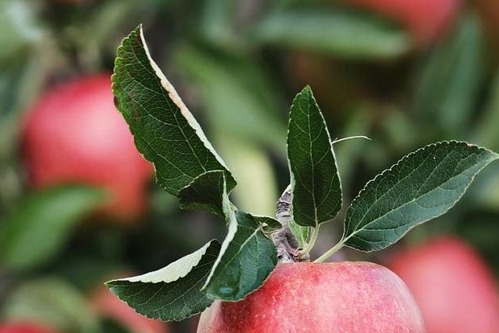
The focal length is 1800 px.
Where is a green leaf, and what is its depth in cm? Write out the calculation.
Location: (160, 120)
Endpoints: (120, 47), (227, 190)
Apparent span = sqrt((227 - 120)^2 + (190 - 47)^2) = 179 px
Real span: about 5.4 cm
Depth = focal length * real span / apparent span = 1800 * 5.4 / 179 = 54.3 cm
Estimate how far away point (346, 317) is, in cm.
56.0
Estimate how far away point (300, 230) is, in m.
0.580
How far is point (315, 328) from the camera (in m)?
0.557
